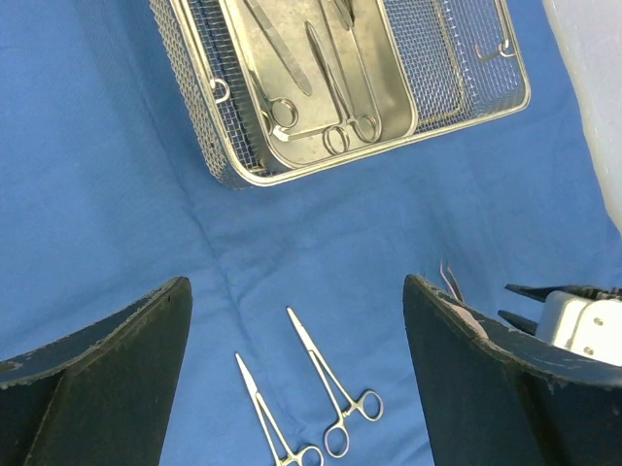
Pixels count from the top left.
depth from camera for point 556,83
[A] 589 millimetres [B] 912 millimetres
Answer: A
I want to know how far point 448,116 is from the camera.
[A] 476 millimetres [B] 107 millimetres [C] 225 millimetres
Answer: A
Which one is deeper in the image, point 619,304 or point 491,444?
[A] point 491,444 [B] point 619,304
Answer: B
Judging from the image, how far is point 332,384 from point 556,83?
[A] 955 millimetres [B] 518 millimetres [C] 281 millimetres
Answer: B
